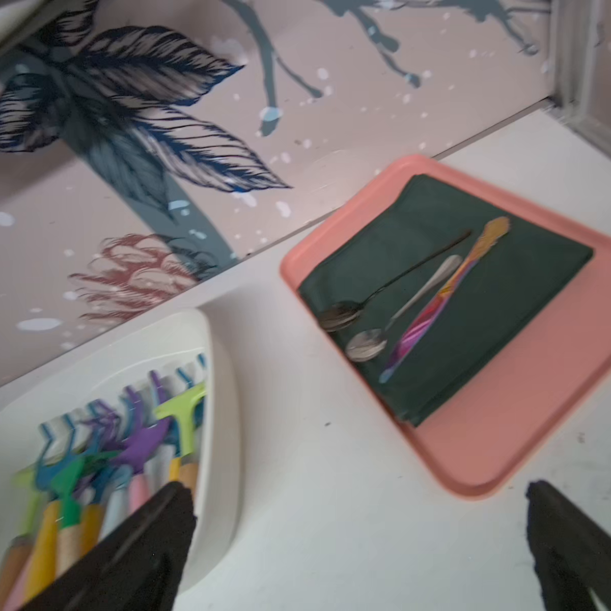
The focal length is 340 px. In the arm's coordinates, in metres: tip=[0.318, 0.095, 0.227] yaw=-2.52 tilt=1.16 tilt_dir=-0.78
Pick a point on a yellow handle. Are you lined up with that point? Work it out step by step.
Yellow handle: pixel (38, 576)
Spot straight below the gripper: (457, 555)
Error right in the image ~ -0.396 m
Error up in the image ~ -0.014 m
Image right, in the arm's axes = (cos(yaw), sin(yaw)) = (cos(-2.52), sin(-2.52)) = (-0.813, -0.582)
Image up, in the arm's axes = (-sin(yaw), cos(yaw)) = (0.582, -0.813)
Move = error right * image right + error up * image up = -0.396 * (-0.813, -0.582) + (-0.014) * (0.582, -0.813) = (0.314, 0.242) m
Target = tip + move = (0.318, 0.095) + (0.314, 0.242) = (0.632, 0.337) m
Distance to move = sqrt(0.314**2 + 0.242**2) = 0.396 m
Lined up (within 0.02 m)? 0.396 >= 0.02, so no
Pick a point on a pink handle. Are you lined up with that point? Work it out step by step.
Pink handle: pixel (140, 487)
Spot straight below the gripper: (457, 555)
Error right in the image ~ -0.318 m
Error up in the image ~ 0.058 m
Image right, in the arm's axes = (cos(yaw), sin(yaw)) = (cos(-2.52), sin(-2.52)) = (-0.813, -0.582)
Image up, in the arm's axes = (-sin(yaw), cos(yaw)) = (0.582, -0.813)
Move = error right * image right + error up * image up = -0.318 * (-0.813, -0.582) + 0.058 * (0.582, -0.813) = (0.292, 0.138) m
Target = tip + move = (0.318, 0.095) + (0.292, 0.138) = (0.610, 0.233) m
Distance to move = sqrt(0.292**2 + 0.138**2) = 0.323 m
Lined up (within 0.02 m)? 0.323 >= 0.02, so no
